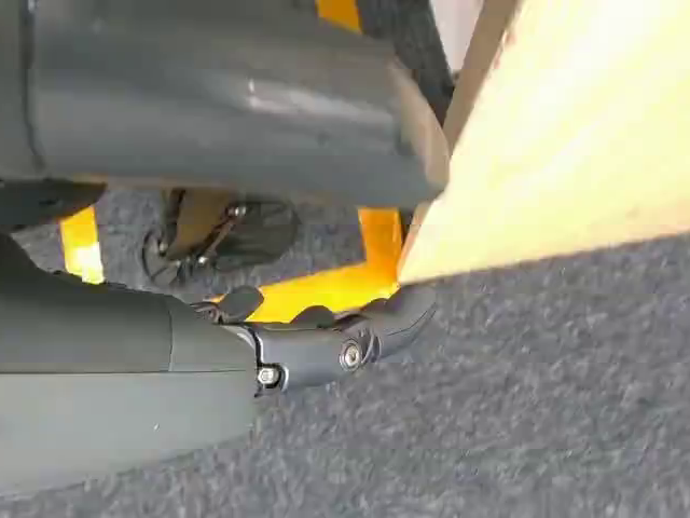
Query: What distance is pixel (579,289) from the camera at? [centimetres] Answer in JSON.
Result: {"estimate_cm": 69.0}
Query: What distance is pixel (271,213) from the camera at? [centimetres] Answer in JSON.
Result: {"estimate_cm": 69.9}
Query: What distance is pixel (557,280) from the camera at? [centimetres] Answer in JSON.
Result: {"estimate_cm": 69.2}
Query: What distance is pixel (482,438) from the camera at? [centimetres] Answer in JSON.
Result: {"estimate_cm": 65.6}
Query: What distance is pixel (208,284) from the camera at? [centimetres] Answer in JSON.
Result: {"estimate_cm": 70.0}
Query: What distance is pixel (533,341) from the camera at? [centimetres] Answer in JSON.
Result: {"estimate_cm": 67.9}
